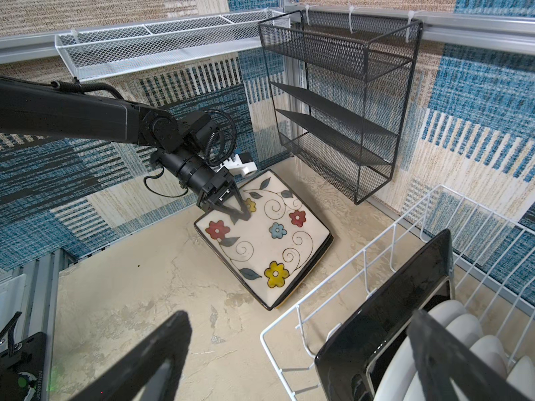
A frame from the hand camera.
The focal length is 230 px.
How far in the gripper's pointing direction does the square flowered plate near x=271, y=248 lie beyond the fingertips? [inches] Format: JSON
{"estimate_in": 13.2}
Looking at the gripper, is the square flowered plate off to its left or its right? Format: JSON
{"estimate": "left"}
